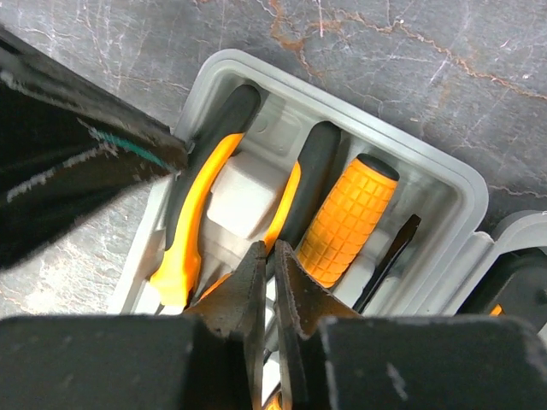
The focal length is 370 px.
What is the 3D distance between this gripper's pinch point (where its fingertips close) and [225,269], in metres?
0.04

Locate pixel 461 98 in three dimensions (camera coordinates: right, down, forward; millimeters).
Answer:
(74, -42, 144)

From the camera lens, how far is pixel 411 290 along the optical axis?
13.9 cm

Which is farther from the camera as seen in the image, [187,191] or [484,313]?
[187,191]

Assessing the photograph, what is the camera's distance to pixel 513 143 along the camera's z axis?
0.14m

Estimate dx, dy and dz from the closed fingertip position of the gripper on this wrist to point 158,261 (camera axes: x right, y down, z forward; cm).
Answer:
(-5.5, 1.0, 3.1)

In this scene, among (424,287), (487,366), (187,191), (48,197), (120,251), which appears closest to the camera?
(487,366)

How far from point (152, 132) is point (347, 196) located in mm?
75

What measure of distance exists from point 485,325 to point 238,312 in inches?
2.12

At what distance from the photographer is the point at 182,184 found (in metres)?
0.16

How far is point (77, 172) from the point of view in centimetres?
12.0

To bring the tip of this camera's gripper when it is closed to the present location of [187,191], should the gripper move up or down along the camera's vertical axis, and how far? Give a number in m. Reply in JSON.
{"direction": "up", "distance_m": 0.023}

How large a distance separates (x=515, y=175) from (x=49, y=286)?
0.847 ft

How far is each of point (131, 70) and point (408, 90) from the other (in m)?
0.13

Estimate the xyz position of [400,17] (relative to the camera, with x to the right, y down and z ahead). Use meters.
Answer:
(0.050, -0.074, 0.145)

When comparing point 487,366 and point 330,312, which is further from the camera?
point 330,312

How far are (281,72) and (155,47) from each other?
7.5 centimetres

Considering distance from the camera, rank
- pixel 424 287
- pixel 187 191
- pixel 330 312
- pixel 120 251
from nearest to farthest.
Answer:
pixel 330 312 → pixel 424 287 → pixel 187 191 → pixel 120 251

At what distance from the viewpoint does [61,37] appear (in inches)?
7.59

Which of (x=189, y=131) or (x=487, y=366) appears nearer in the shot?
(x=487, y=366)

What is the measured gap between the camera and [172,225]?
164 mm

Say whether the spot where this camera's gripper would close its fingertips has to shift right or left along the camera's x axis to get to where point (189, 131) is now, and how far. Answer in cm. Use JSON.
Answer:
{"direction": "left", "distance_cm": 3.5}

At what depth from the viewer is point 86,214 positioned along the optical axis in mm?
128

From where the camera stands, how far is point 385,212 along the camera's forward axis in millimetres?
152

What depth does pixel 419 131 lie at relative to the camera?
0.493ft

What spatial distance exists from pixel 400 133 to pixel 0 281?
26.4 cm

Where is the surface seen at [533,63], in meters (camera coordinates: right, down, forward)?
(0.096, -0.052, 0.134)
